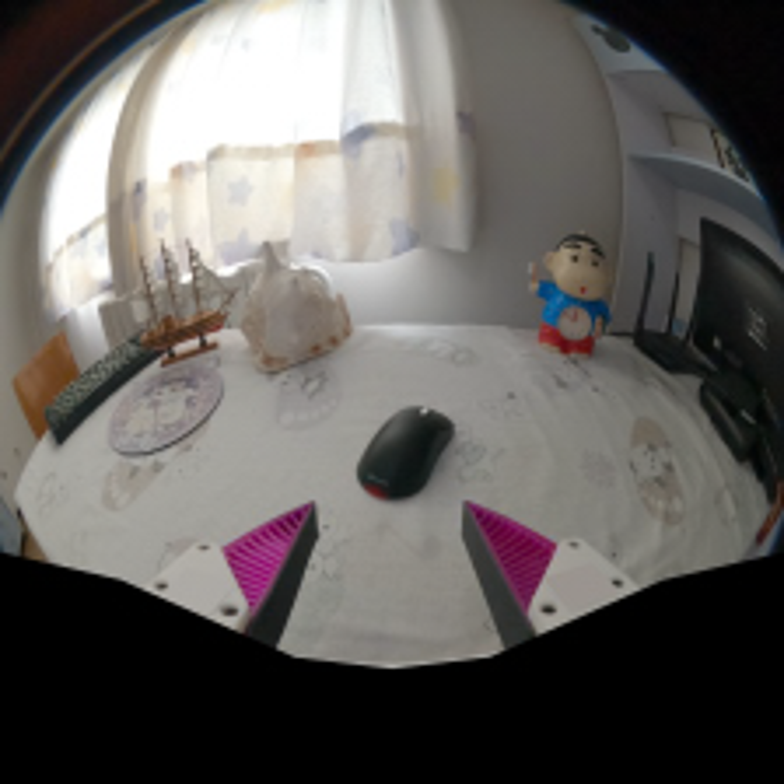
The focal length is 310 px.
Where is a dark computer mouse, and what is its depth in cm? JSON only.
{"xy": [400, 460], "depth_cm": 27.6}
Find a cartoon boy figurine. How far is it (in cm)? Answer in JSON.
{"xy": [575, 313], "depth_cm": 45.0}
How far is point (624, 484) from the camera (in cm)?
25.5
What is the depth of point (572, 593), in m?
0.063
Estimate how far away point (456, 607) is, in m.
0.179
